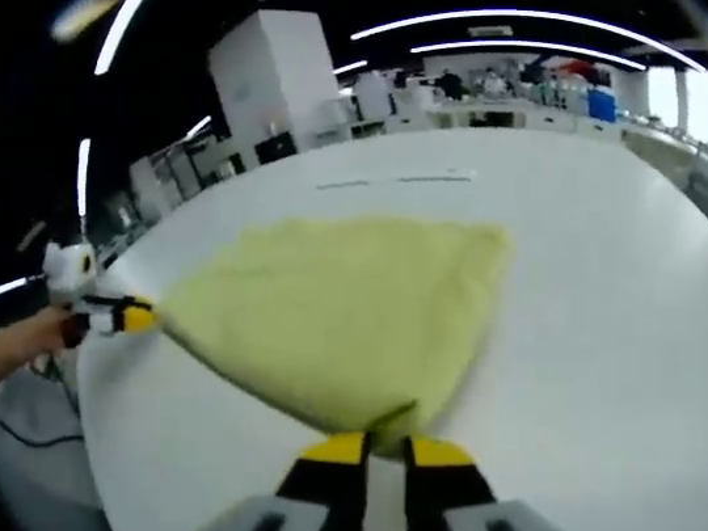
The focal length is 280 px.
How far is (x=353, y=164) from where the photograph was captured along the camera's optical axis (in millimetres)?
623

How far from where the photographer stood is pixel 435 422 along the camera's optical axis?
10.6 cm

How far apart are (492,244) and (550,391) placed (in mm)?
120

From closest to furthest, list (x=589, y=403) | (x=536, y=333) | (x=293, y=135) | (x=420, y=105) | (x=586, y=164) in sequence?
(x=589, y=403) < (x=536, y=333) < (x=586, y=164) < (x=420, y=105) < (x=293, y=135)

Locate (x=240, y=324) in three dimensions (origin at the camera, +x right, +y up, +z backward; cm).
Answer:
(-9.1, -4.4, -20.3)

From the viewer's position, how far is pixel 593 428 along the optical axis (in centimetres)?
7.1

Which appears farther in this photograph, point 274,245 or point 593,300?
point 274,245

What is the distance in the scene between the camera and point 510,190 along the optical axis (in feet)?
1.006

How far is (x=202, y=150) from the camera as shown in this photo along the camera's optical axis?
4761mm

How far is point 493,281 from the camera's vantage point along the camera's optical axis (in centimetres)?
16.8

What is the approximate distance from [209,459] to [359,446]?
0.370ft

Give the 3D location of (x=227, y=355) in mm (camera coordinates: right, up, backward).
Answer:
(-95, -63, -181)

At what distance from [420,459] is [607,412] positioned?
0.312ft

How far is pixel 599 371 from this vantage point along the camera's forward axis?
0.298ft

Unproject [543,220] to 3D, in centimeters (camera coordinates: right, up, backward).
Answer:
(18.9, 5.3, -23.1)

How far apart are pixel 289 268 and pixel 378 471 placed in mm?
190

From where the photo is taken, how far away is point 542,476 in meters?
0.068

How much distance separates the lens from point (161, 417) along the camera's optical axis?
0.528ft

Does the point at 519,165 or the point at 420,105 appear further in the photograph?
the point at 420,105

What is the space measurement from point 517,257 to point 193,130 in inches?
246.63

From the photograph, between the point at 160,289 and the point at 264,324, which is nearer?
the point at 264,324

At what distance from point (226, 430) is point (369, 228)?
204 millimetres

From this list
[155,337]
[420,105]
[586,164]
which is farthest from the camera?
[420,105]
